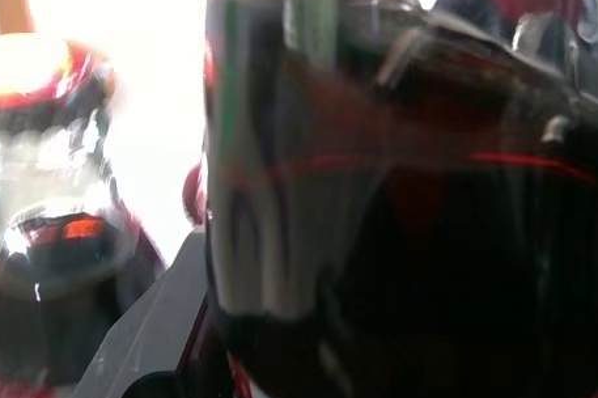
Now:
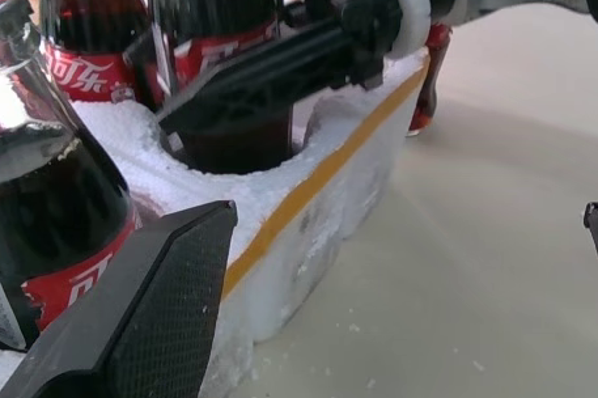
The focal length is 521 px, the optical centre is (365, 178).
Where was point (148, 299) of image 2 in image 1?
on the gripper
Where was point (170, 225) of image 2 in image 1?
on the gripper
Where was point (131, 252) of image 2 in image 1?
on the gripper
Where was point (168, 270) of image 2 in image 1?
on the gripper
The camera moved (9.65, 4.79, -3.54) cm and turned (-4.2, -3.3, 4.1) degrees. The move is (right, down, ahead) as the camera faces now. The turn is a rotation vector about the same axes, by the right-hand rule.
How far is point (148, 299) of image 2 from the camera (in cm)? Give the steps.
In image 1: it moves with the camera, so can't triangulate
Estimated depth ≈ 6.5 cm
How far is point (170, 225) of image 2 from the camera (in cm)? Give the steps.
In image 1: it moves with the camera, so can't triangulate
Estimated depth ≈ 8.1 cm
